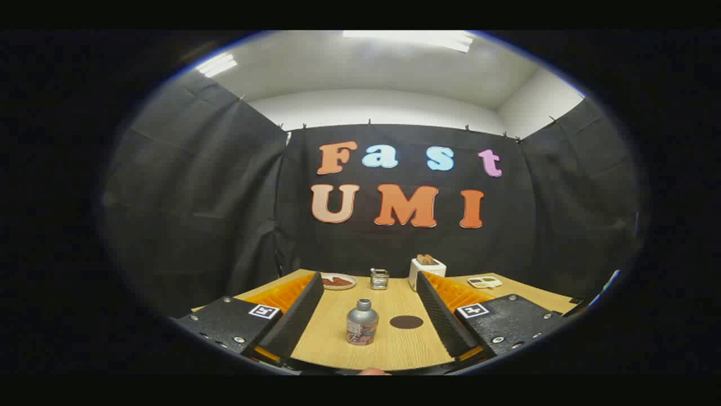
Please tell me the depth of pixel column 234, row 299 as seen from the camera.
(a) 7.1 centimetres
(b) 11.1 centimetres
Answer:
a
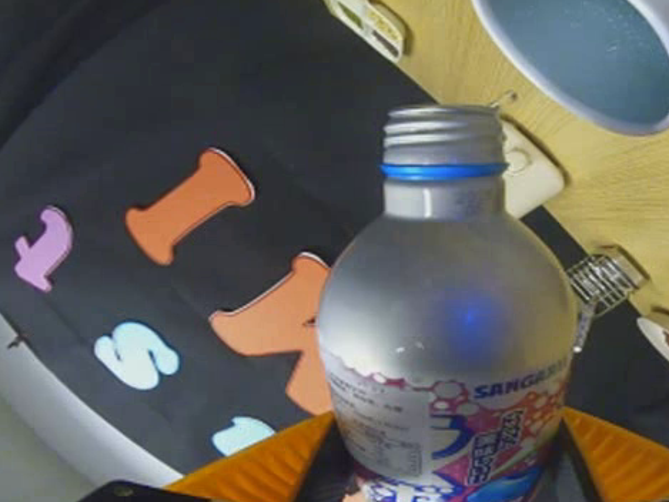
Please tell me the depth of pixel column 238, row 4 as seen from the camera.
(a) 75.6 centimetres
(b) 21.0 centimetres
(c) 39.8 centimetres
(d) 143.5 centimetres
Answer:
a
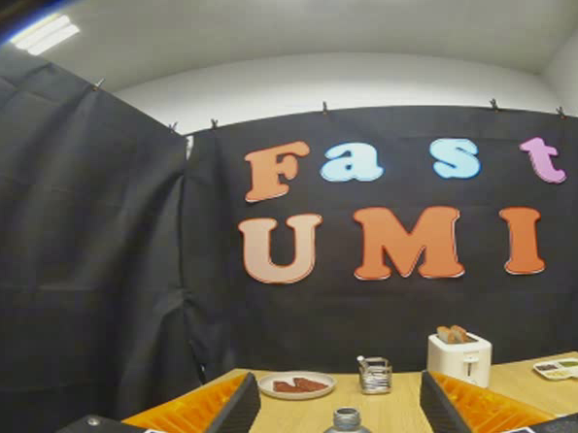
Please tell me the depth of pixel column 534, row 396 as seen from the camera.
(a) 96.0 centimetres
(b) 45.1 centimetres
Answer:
b
